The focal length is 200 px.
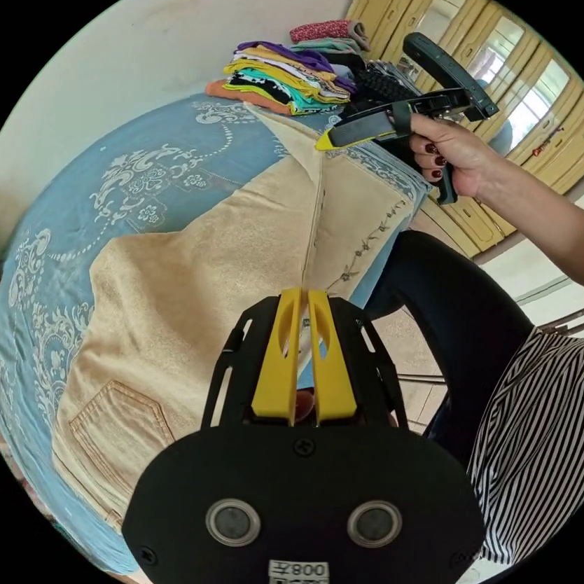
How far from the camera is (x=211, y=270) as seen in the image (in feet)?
0.81

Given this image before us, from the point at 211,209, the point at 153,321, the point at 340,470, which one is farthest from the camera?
the point at 211,209

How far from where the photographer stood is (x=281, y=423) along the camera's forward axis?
5.9 centimetres

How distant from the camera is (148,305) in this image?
0.18 meters

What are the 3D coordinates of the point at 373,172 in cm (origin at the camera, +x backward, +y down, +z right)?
(-40.2, -29.0, 19.2)

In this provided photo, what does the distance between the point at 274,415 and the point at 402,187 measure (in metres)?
0.54

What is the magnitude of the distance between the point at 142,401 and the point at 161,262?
17.2 cm

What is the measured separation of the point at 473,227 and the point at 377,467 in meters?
1.68

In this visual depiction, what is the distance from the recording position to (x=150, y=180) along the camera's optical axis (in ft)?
0.99

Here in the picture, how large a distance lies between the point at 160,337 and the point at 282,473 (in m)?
0.20

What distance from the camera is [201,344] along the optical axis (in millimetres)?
200

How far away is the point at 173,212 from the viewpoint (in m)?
0.28

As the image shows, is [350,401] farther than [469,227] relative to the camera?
No

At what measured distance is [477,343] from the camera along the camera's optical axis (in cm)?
20.3

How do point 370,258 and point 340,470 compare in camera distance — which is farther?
point 370,258

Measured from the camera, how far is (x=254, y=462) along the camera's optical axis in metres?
0.04

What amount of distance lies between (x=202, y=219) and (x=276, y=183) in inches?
5.83

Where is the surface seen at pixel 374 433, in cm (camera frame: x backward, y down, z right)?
(-4.6, 4.2, 2.4)

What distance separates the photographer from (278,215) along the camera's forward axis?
0.30 m

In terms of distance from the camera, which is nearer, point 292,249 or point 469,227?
point 292,249

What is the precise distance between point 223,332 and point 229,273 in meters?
0.08

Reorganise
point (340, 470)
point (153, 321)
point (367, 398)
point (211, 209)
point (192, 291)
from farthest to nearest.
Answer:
point (211, 209)
point (192, 291)
point (153, 321)
point (367, 398)
point (340, 470)

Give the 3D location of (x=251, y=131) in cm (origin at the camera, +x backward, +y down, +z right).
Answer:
(-40.1, -40.6, -10.9)
